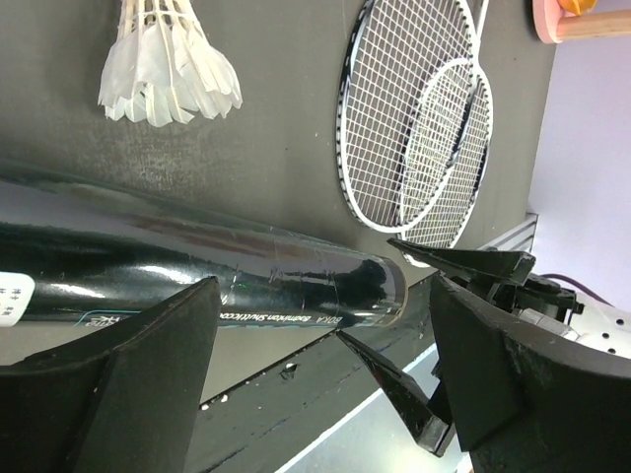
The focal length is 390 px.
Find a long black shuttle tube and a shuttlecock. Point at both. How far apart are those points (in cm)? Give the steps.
Long black shuttle tube: pixel (105, 251), depth ≈ 15.4 cm
Shuttlecock: pixel (163, 74), depth ≈ 16.7 cm
Gap across the image ≈ 7.9 cm
Depth gap = 16.7 - 15.4 = 1.3 cm
Straight-line distance = √(gap across the image² + depth gap²) = √(7.9² + 1.3²) = 8.0 cm
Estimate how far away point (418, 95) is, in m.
0.377
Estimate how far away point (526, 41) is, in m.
0.544
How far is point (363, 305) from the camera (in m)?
0.295
